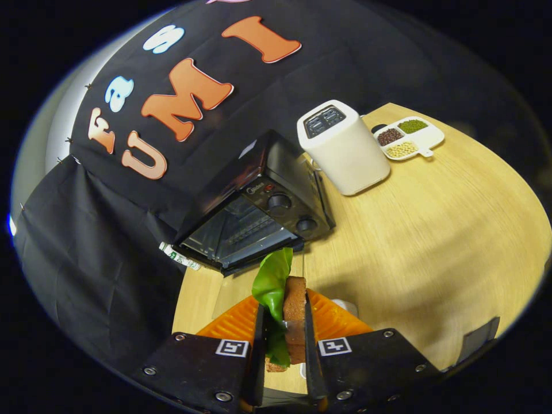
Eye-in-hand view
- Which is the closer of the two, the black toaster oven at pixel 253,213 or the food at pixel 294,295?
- the food
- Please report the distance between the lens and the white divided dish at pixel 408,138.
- 31.5 cm
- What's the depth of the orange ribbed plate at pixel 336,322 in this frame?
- 8.4 cm
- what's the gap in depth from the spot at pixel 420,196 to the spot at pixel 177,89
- 25.6 cm
